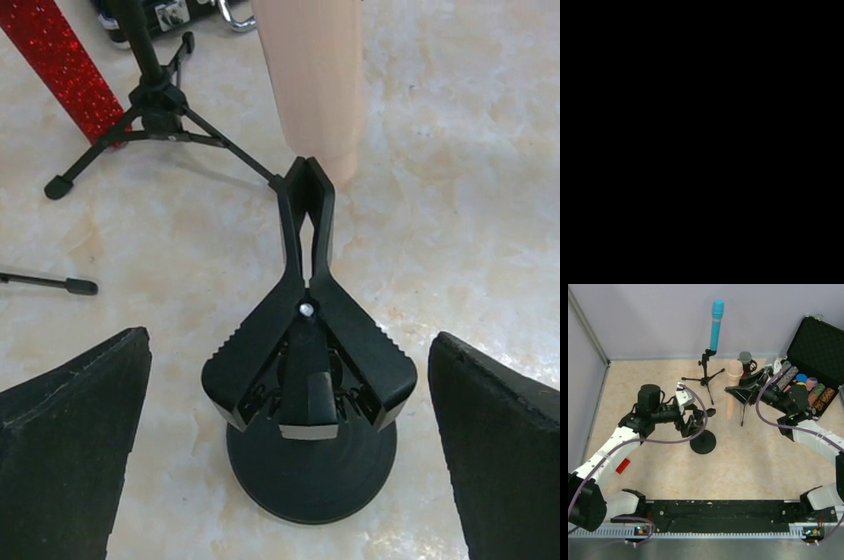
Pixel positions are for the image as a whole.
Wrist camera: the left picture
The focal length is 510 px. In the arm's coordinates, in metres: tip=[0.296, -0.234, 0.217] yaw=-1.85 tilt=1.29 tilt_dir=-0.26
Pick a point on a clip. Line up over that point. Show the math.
Clip: at (349, 339)
Going straight down, the gripper lands at: (283, 345)
Gap right in the image ≈ 0.018 m
Gap up in the image ≈ -0.006 m
Image right, in the arm's axes = (cos(yaw), sin(yaw)) = (cos(-1.85), sin(-1.85)) = (-0.276, -0.961)
Image up, in the arm's axes = (-sin(yaw), cos(yaw)) = (0.961, -0.276)
Move = gap right × image right + gap up × image up = 0.018 × (-0.276, -0.961) + (-0.006) × (0.961, -0.276) = (-0.011, -0.016) m
New position = tip + move = (0.296, -0.234) + (-0.011, -0.016) = (0.285, -0.250) m
Distance to move = √((-0.011)² + (-0.016)²) = 0.019 m
Lined up already (within 0.02 m)? 0.019 < 0.02, so yes
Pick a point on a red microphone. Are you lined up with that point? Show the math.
Red microphone: at (51, 60)
Going straight down, the gripper lands at: (283, 345)
Gap right in the image ≈ -0.169 m
Gap up in the image ≈ 0.237 m
Image right, in the arm's axes = (cos(yaw), sin(yaw)) = (cos(-1.85), sin(-1.85)) = (-0.276, -0.961)
Image up, in the arm's axes = (-sin(yaw), cos(yaw)) = (0.961, -0.276)
Move = gap right × image right + gap up × image up = -0.169 × (-0.276, -0.961) + 0.237 × (0.961, -0.276) = (0.274, 0.097) m
New position = tip + move = (0.296, -0.234) + (0.274, 0.097) = (0.570, -0.137) m
Distance to move = √(0.274² + 0.097²) = 0.291 m
Lined up (within 0.02 m)? 0.291 ≥ 0.02, so no
